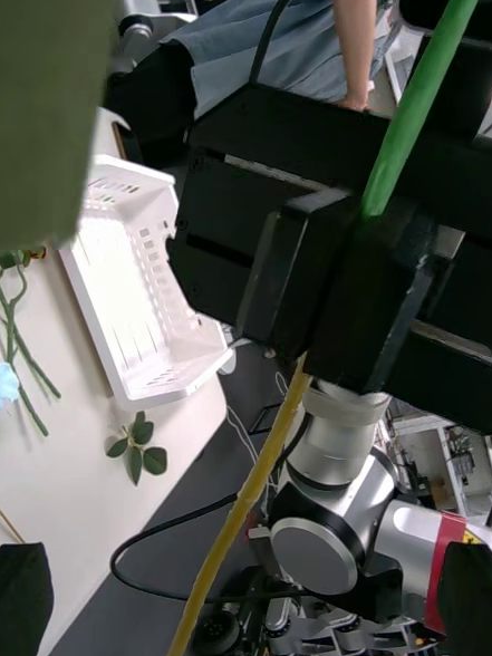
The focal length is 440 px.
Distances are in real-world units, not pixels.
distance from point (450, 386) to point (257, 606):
2311 millimeters
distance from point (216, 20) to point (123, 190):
735 millimeters
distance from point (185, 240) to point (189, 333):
747 millimeters
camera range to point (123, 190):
747 millimeters
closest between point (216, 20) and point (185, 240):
point (185, 240)
